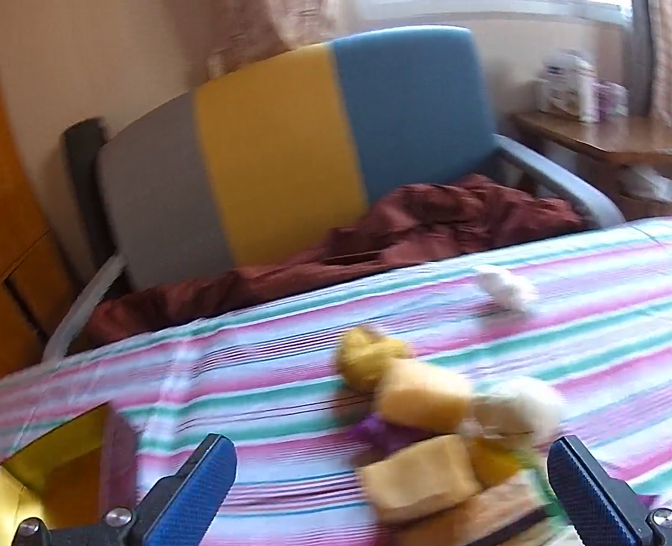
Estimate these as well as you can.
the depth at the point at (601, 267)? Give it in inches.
Looking through the camera, the point at (601, 267) is about 14.9in away.
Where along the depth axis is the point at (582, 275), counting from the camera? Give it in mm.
Relative to the camera, the point at (582, 275) sits at a depth of 379mm.
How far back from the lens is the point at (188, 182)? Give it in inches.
Seen from the camera, the point at (188, 182) lies at a depth of 36.8in.
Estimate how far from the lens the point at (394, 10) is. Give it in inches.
Looking through the camera, the point at (394, 10) is about 39.3in away.
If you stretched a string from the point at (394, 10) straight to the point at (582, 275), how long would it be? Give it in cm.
A string stretched from the point at (394, 10) to the point at (582, 275) would measure 107.6cm.
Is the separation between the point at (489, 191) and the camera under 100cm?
Yes.
